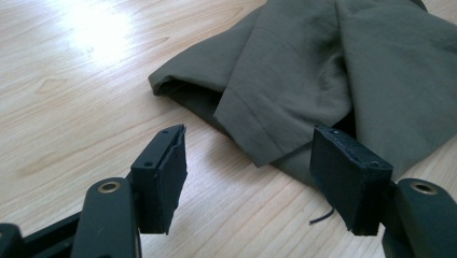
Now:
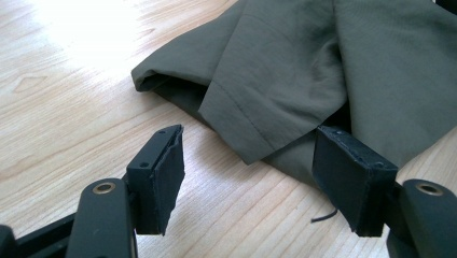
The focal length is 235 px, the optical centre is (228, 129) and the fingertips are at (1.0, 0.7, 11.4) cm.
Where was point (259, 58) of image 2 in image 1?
[270, 68]
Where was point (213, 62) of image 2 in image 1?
[228, 70]
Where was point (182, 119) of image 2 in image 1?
[195, 123]
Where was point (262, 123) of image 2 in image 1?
[273, 128]
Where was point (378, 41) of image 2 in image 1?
[381, 55]
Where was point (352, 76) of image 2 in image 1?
[357, 87]
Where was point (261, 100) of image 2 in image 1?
[272, 107]
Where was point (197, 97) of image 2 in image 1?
[211, 102]
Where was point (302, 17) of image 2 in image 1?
[309, 31]
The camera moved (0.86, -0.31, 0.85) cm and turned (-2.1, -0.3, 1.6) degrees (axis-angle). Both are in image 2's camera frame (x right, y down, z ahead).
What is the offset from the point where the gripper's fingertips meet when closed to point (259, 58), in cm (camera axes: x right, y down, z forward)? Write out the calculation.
Same point in image 1: (270, 68)
Lens distortion: small
With the camera's turn undone = (270, 68) rotated by (2.1, 0.3, -1.6) degrees = (270, 57)
Disparity in x = 270 − 259 = 11 px
Pixels from centre = 270 − 228 = 42 px
Depth = (focal length × move right − pixels from centre × move ahead) / disparity = (235 × 0.86 − 42 × 0.85) / 11 = (202.1 − 35.7) / 11 = 166.4 / 11 = 15.1 cm
Right of the camera = (x − centre x) × depth / focal length = (259 − 228) × 15.1 / 235 = 2.0 cm
Down from the camera = (y − centre y) × depth / focal length = (58 − 129) × 15.1 / 235 = -4.6 cm
From the fingertips = (right, down, depth) − fingertips = (2.0, -4.6, 15.1) − (1.0, 0.7, 11.4) = (1.0, -5.3, 3.7) cm
Would closing now pinch that exact spot? no
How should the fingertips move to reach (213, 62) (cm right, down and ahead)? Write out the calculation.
Same point in image 1: (228, 70)
Lens distortion: small
With the camera's turn undone = (228, 70) rotated by (2.1, 0.3, -1.6) degrees = (227, 61)
Disparity in x = 227 − 213 = 14 px
Pixels from centre = 227 − 228 = -1 px
Depth = (focal length × move right − pixels from centre × move ahead) / disparity = (235 × 0.86 − (-1) × 0.85) / 14 = (202.1 − (-0.85)) / 14 = 202.95 / 14 = 14.5 cm
Right of the camera = (x − centre x) × depth / focal length = (213 − 228) × 14.5 / 235 = -0.9 cm
Down from the camera = (y − centre y) × depth / focal length = (62 − 129) × 14.5 / 235 = -4.1 cm
From the fingertips = (right, down, depth) − fingertips = (-0.9, -4.1, 14.5) − (1.0, 0.7, 11.4) = (-1.9, -4.8, 3.1) cm
Would closing now pinch that exact spot? no
